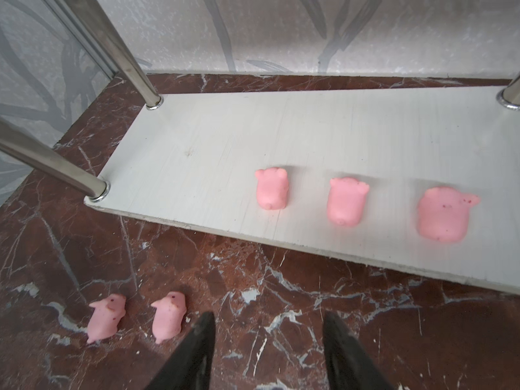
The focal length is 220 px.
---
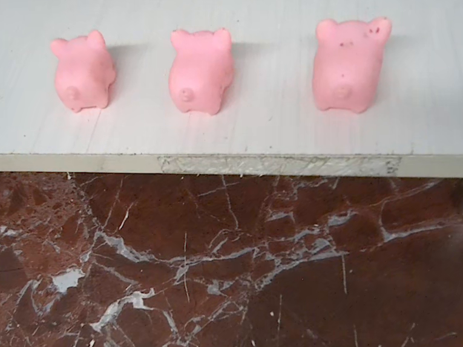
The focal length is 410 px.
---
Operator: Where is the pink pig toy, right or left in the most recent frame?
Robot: right
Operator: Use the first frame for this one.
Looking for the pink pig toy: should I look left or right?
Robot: left
